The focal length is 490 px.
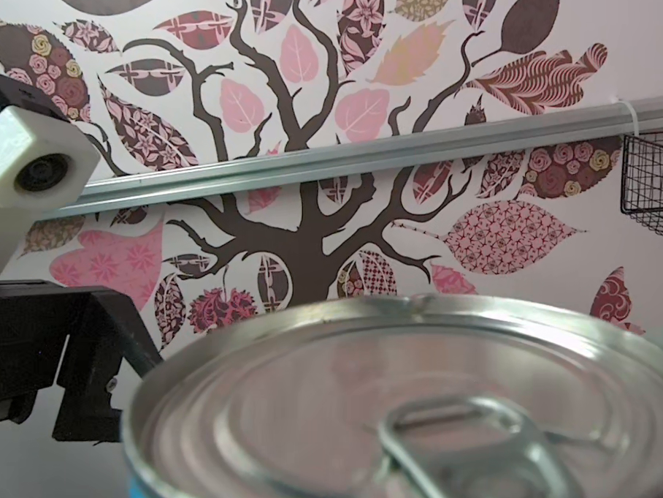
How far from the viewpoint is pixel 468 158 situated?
1.798 feet

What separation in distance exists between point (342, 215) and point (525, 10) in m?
0.30

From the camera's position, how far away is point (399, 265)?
60.1cm

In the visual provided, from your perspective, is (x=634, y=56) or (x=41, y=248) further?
(x=41, y=248)

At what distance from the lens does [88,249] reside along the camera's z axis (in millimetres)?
646

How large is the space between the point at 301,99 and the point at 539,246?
12.85 inches

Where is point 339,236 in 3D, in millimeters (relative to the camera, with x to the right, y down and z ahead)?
(14, -16, 601)

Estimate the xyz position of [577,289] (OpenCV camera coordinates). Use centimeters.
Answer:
(31.0, 4.8, 57.7)

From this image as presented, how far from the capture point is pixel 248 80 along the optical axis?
555 mm

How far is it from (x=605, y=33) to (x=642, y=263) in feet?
0.87

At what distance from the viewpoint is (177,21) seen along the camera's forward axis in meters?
0.55

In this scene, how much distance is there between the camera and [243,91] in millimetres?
560

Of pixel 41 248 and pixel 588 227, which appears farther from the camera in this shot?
pixel 41 248

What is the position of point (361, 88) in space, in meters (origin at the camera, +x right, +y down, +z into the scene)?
(0.036, -0.170, 0.540)

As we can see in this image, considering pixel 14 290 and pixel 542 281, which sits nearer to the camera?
pixel 14 290

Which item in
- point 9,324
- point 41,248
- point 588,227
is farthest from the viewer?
point 41,248

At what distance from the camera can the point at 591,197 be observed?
54.0 centimetres

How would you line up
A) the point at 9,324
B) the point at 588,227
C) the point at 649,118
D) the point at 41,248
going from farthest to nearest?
the point at 41,248, the point at 588,227, the point at 649,118, the point at 9,324

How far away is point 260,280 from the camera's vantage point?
24.84 inches

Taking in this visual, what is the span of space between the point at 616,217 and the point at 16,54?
69.7 centimetres

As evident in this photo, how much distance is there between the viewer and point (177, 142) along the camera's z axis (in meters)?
0.59

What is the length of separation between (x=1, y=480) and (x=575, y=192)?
0.81 metres

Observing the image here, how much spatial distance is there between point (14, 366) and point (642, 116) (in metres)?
0.56
